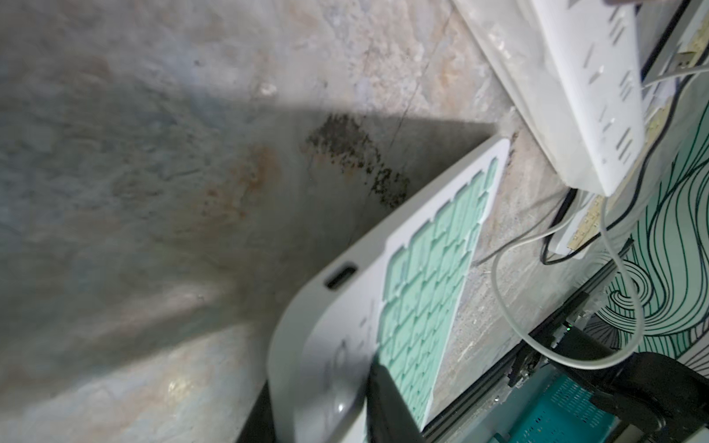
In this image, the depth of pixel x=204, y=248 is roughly 8.1 centimetres.
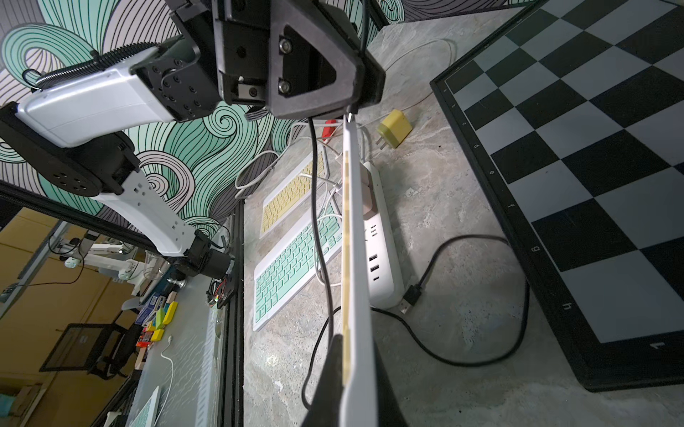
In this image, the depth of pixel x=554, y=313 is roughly 15.4 centimetres.
